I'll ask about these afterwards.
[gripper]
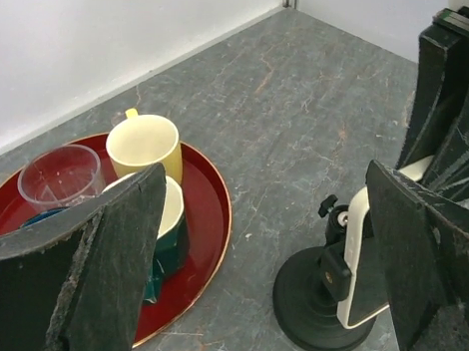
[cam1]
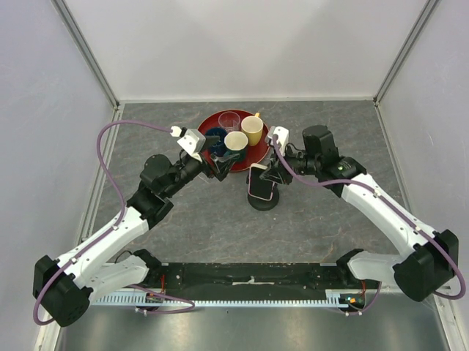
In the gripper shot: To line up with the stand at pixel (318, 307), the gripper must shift right.
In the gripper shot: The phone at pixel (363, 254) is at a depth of two hundred forty-one millimetres.
